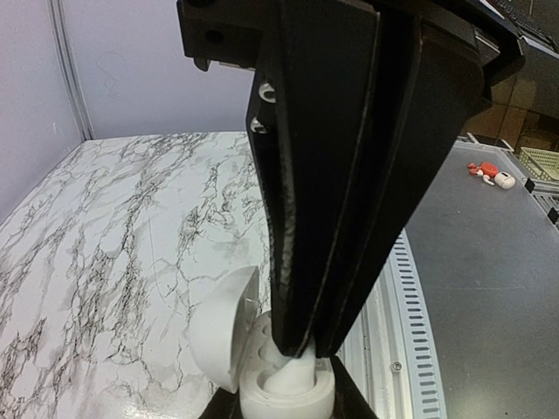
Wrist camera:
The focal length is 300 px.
**If I'm looking through this camera, how far away is the charging case seen at [262, 384]?
A. 27.9 centimetres B. 2.9 centimetres C. 13.2 centimetres D. 6.2 centimetres**
D.

**Depth reading at pixel [422, 242]?
A. 41.8 centimetres B. 23.3 centimetres C. 13.0 centimetres D. 75.1 centimetres**
A.

**What's the depth to the slotted metal rail seen at [410, 314]?
A. 62.3 centimetres B. 8.8 centimetres C. 32.5 centimetres D. 16.9 centimetres**
C.

**Estimate the camera's range to pixel [462, 282].
A. 8.4 centimetres B. 17.3 centimetres C. 35.7 centimetres**
C.

**I need to know if pixel [238, 217] is closer than 60 centimetres to the camera.
A. No B. Yes**
B.

**How far away from the viewer does pixel [40, 158] sit?
A. 110.5 centimetres B. 59.9 centimetres C. 204.0 centimetres**
B.

**Tell me how far into the scene pixel [45, 229] sits, measured from the camera.
A. 44.3 centimetres B. 81.7 centimetres**
A.

**Depth to pixel [497, 156], please.
A. 63.9 centimetres B. 130.2 centimetres**
A.

